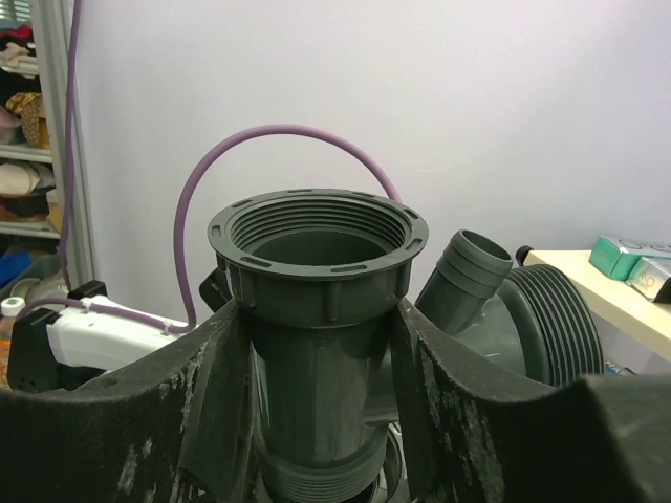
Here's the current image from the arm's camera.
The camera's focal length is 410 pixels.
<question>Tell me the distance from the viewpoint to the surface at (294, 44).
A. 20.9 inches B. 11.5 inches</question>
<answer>A</answer>
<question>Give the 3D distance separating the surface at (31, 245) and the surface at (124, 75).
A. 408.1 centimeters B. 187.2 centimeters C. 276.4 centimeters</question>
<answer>B</answer>
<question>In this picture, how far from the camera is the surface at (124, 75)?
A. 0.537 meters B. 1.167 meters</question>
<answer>A</answer>
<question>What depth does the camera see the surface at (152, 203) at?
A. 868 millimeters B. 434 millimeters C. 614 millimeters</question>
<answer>C</answer>
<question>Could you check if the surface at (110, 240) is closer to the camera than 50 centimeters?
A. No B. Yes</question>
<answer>A</answer>
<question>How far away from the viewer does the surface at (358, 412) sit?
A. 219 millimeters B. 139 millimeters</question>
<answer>B</answer>
